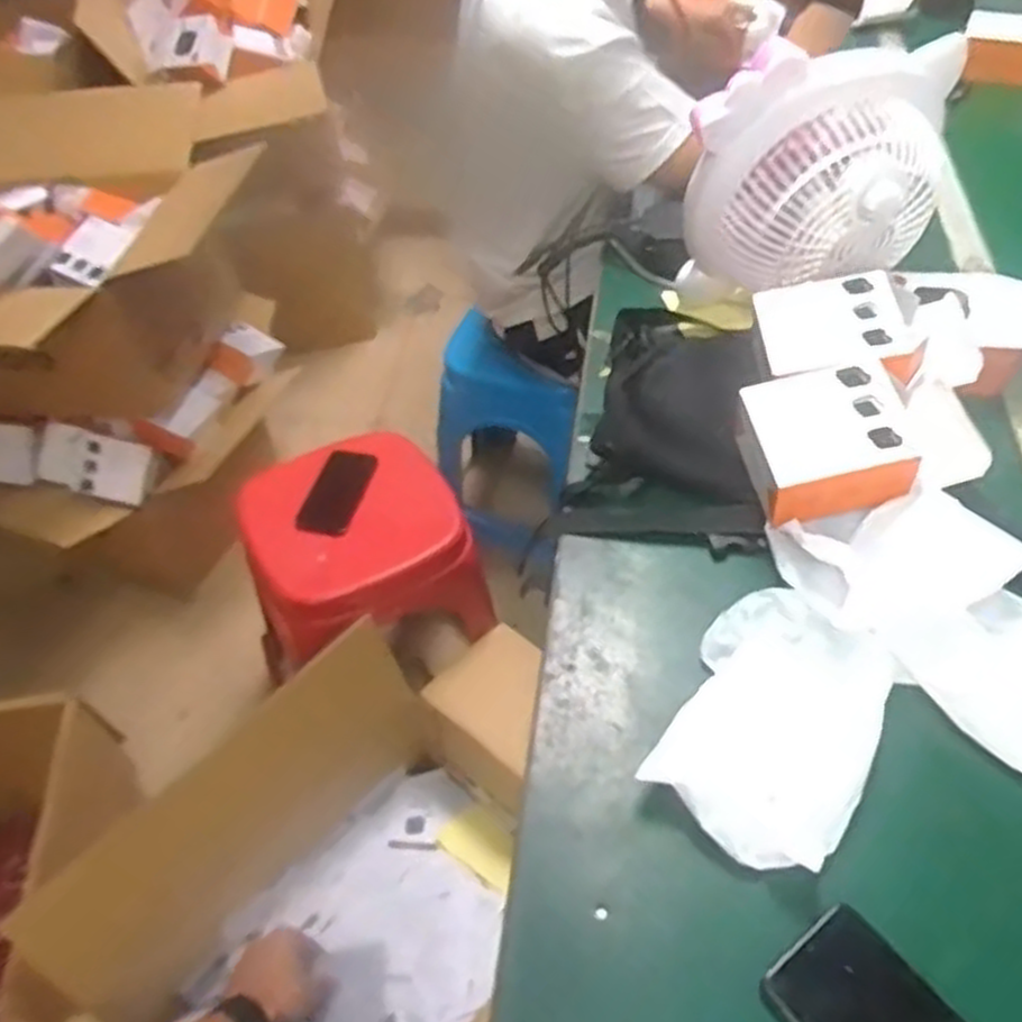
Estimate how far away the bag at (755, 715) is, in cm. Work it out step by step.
Opposite edges: (856, 631), (741, 865)
Physical size across the line of sight ≈ 17.5 cm
Size in pixels = √((856 − 741)² + (865 − 631)²) = 261 px
Focal length ≈ 870 px
Distance from the camera = focal length × physical size / size in pixels = 870 × 17.5 / 261 = 58.3 cm
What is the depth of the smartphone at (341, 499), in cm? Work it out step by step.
Opposite edges: (357, 452), (316, 534)
Physical size across the line of sight ≈ 12.3 cm
Size in pixels = √((357 − 316)² + (534 − 452)²) = 92 px
Distance from the camera = focal length × physical size / size in pixels = 870 × 12.3 / 92 = 116.3 cm
